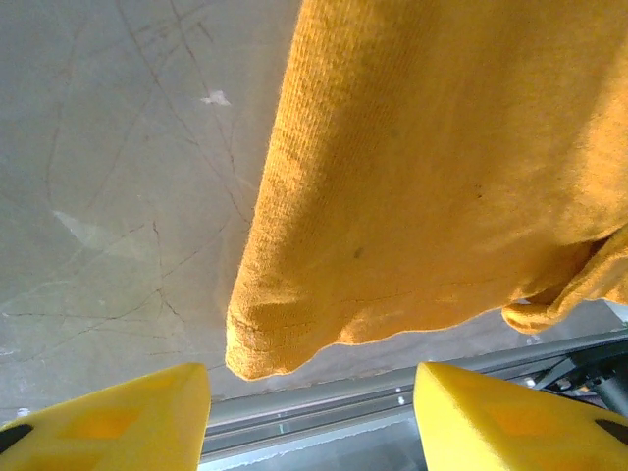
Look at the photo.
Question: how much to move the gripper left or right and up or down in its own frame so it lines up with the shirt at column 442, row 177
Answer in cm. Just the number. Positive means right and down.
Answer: +3.1, -4.5

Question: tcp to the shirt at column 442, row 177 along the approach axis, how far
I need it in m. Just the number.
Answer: 0.019

